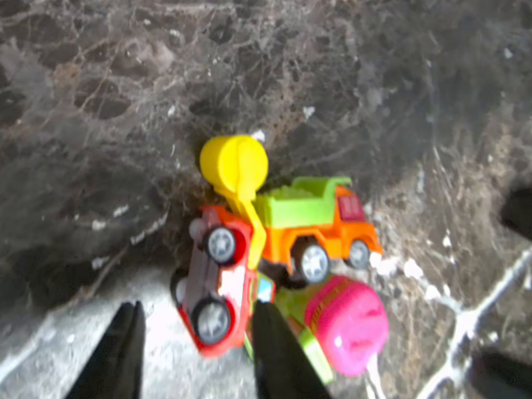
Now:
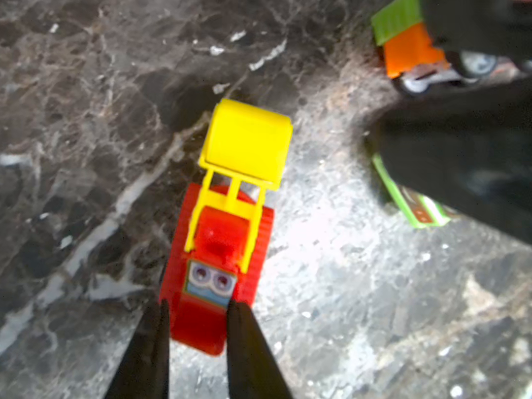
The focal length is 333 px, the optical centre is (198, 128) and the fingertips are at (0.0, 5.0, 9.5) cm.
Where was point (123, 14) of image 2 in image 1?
out of view
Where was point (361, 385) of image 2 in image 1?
out of view
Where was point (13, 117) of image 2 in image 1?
out of view
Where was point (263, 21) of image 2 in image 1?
[146, 196]
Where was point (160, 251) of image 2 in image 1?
out of view
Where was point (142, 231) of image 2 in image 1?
out of view
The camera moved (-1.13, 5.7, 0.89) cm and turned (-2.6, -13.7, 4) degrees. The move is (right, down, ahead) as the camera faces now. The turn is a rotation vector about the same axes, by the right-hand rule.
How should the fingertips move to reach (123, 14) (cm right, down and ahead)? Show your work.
In image 1: out of view, so can't triangulate
Depth: about 12.1 cm
Right of the camera: about -2.7 cm
Down from the camera: about -3.9 cm
From the fingertips = (right, down, depth) - fingertips = (-2.7, -3.9, 12.1) - (0.0, 5.0, 9.5) = (-2.7, -8.9, 2.6) cm
Between the fingers? no
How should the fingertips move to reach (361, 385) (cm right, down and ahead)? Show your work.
In image 1: out of view, so can't triangulate
Depth: about 13.0 cm
Right of the camera: about 6.4 cm
Down from the camera: about 9.4 cm
From the fingertips = (right, down, depth) - fingertips = (6.4, 9.4, 13.0) - (0.0, 5.0, 9.5) = (6.4, 4.4, 3.5) cm
Between the fingers? no
